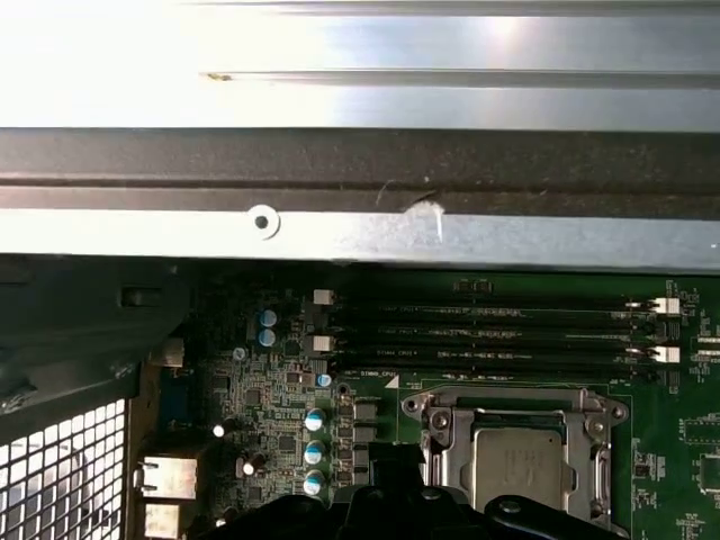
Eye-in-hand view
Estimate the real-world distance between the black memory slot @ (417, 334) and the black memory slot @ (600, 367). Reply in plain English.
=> The 3D distance between the black memory slot @ (417, 334) and the black memory slot @ (600, 367) comes to 8.4 centimeters.
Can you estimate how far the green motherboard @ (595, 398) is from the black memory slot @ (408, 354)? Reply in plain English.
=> The 3D distance between the black memory slot @ (408, 354) and the green motherboard @ (595, 398) comes to 8.7 centimeters.
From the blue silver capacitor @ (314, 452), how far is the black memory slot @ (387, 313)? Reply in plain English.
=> A straight line from the blue silver capacitor @ (314, 452) to the black memory slot @ (387, 313) would be 7.1 centimeters long.
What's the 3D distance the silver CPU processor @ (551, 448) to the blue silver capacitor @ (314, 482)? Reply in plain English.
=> Measured point to point, the silver CPU processor @ (551, 448) and the blue silver capacitor @ (314, 482) are 10.7 centimeters apart.
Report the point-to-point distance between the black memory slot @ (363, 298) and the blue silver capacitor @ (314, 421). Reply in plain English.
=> The segment joining the black memory slot @ (363, 298) and the blue silver capacitor @ (314, 421) has a length of 6.0 centimeters.
